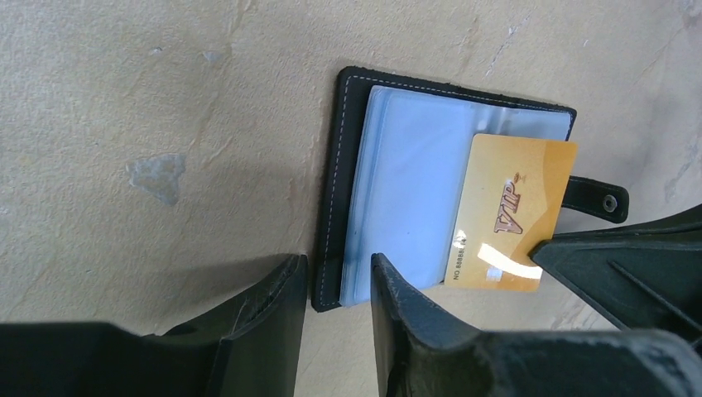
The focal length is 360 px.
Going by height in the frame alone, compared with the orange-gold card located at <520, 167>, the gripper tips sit lower.
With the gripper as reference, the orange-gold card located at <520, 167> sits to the right.
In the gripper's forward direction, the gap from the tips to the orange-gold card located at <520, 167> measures 2.0 inches.
